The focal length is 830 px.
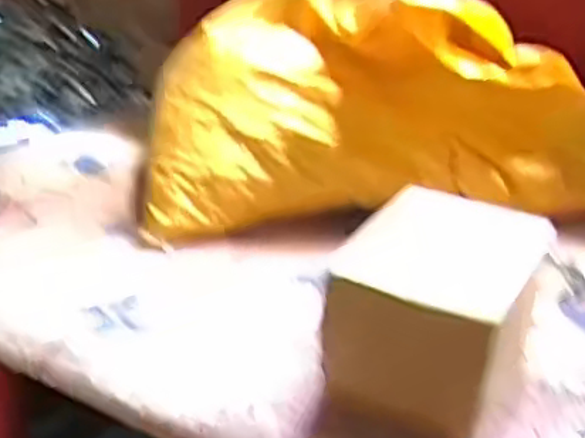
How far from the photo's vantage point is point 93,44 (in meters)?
1.262

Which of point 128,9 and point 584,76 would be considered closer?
point 584,76

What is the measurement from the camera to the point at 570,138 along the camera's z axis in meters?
0.906

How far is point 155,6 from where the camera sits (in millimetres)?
1248

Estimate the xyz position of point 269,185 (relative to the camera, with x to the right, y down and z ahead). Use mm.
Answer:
(-25, -36, 879)

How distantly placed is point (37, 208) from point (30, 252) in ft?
0.367

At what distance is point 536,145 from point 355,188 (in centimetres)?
20.9

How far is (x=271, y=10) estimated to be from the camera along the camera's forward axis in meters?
0.964

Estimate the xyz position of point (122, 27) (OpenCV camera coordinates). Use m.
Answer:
(-0.264, -0.297, 1.285)

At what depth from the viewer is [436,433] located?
1.968ft

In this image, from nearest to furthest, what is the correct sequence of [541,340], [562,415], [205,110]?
[562,415], [541,340], [205,110]

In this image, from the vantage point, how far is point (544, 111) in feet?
2.950

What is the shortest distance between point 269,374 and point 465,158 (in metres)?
0.394

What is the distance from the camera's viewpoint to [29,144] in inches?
41.90

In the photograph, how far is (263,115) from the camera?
86.7cm

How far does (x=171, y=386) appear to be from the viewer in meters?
0.669

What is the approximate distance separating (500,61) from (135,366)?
0.489 metres

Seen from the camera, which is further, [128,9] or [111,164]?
[128,9]

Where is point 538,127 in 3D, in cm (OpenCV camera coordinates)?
(27.4, -10.2, 91.4)

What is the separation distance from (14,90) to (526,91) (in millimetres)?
685

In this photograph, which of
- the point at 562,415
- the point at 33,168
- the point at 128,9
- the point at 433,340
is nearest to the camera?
the point at 433,340

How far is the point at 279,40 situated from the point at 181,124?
152 mm

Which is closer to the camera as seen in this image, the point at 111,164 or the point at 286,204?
the point at 286,204
